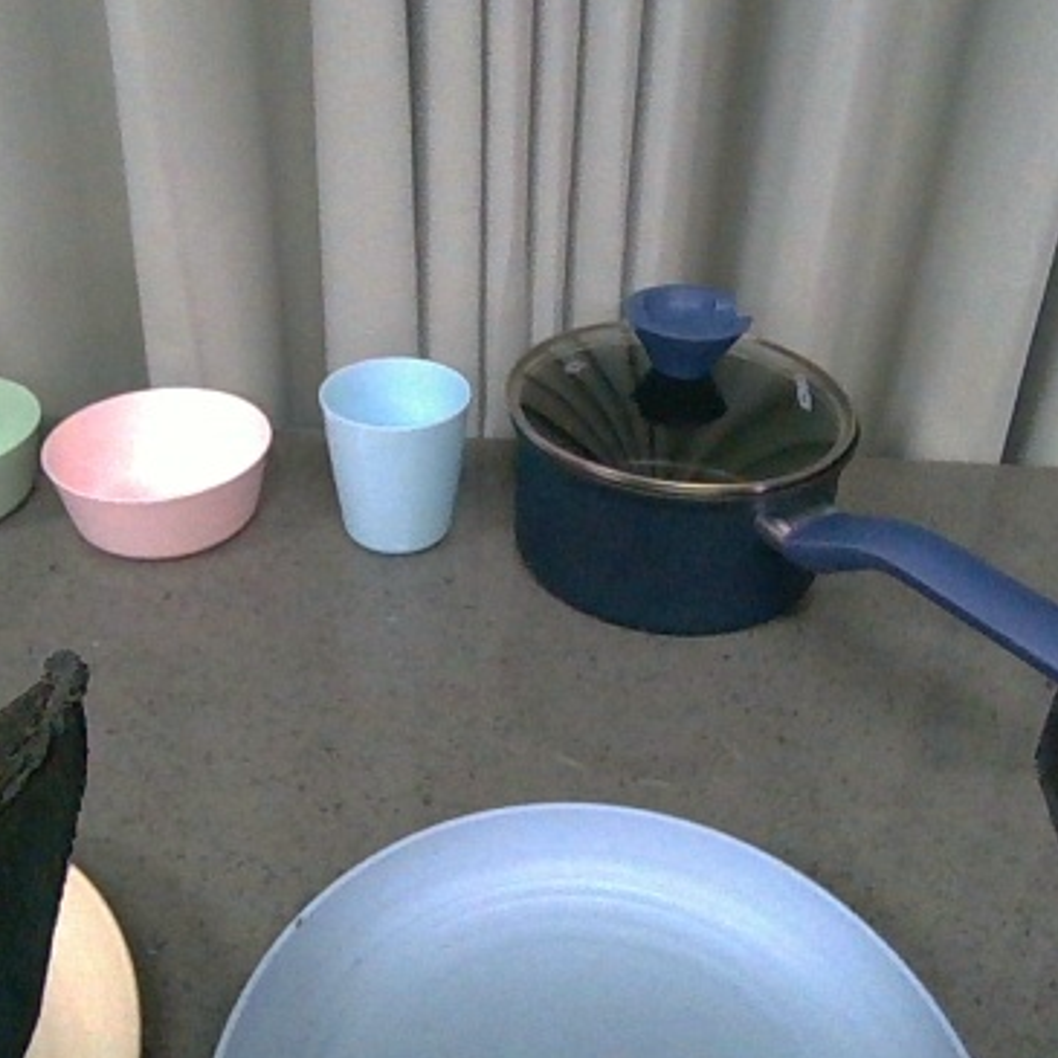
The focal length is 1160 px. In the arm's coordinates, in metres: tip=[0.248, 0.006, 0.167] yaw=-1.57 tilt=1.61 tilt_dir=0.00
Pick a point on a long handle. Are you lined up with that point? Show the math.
Long handle: pixel (966, 589)
Spot straight below the gripper: below the picture
Offset right in the picture ≈ 0.174 m
Offset up in the picture ≈ 0.274 m
Picture right, in the arm's axes = (cos(yaw), sin(yaw)) = (cos(-1.57), sin(-1.57)) = (0.001, -1.000)
Picture up, in the arm's axes = (-sin(yaw), cos(yaw)) = (1.000, 0.001)
Move = offset right × picture right + offset up × picture up = 0.174 × (0.001, -1.000) + 0.274 × (1.000, 0.001) = (0.274, -0.174) m
Goal = tip + move = (0.248, 0.006) + (0.274, -0.174) = (0.522, -0.168) m
Distance to move = √(0.274² + (-0.174)²) = 0.325 m
Lined up (within 0.02 m)? 0.325 ≥ 0.02, so no
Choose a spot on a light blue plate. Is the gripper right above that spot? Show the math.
Light blue plate: pixel (589, 989)
Spot straight below the gripper: below the picture
Offset right in the picture ≈ 0.028 m
Offset up in the picture ≈ 0.175 m
Picture right, in the arm's axes = (cos(yaw), sin(yaw)) = (cos(-1.57), sin(-1.57)) = (0.001, -1.000)
Picture up, in the arm's axes = (-sin(yaw), cos(yaw)) = (1.000, 0.001)
Move = offset right × picture right + offset up × picture up = 0.028 × (0.001, -1.000) + 0.175 × (1.000, 0.001) = (0.175, -0.028) m
Goal = tip + move = (0.248, 0.006) + (0.175, -0.028) = (0.423, -0.022) m
Distance to move = √(0.175² + (-0.028)²) = 0.177 m
Lined up (within 0.02 m)? 0.177 ≥ 0.02, so no
